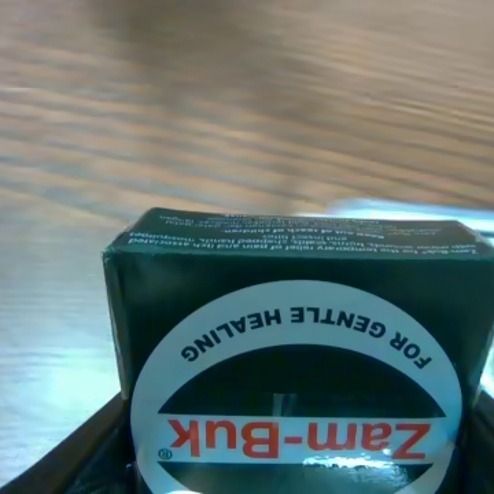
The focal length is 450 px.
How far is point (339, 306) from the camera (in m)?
0.068
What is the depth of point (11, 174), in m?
0.235
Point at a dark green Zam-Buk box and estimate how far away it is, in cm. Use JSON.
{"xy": [305, 324], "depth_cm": 6.9}
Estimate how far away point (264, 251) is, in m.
0.068
